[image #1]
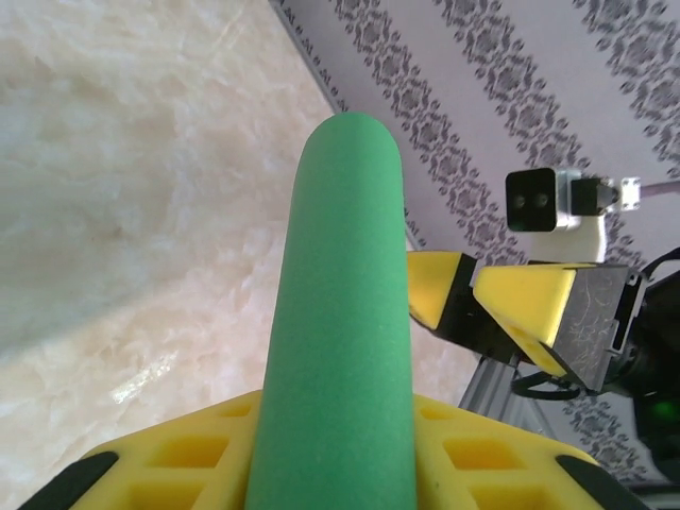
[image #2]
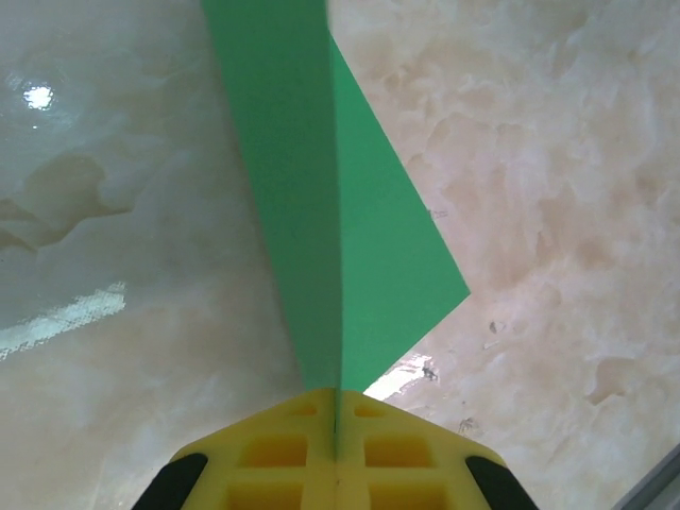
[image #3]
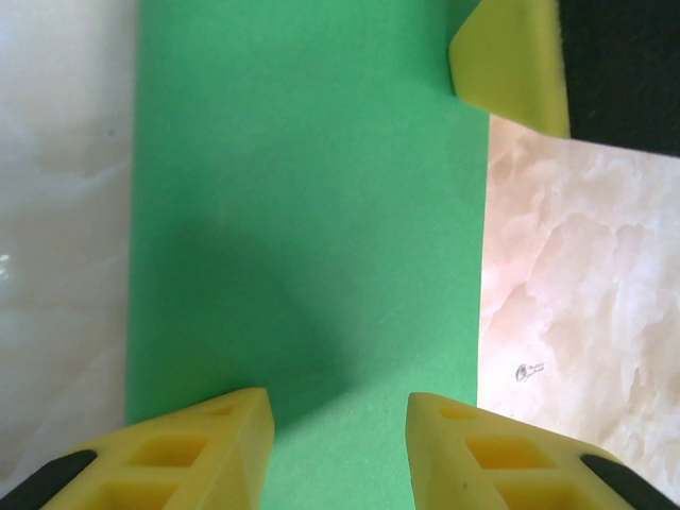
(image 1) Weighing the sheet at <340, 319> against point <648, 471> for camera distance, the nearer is the sheet at <340, 319>.
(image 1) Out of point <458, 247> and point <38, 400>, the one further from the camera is point <458, 247>.
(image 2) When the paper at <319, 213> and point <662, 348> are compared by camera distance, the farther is point <662, 348>.
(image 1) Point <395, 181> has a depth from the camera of 9.6 cm.
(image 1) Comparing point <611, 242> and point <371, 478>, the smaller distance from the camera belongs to point <371, 478>.
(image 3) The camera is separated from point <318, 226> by 9.4 cm.
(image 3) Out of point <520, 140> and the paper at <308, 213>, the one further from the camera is point <520, 140>.
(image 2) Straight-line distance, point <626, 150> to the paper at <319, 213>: 21.8 cm.
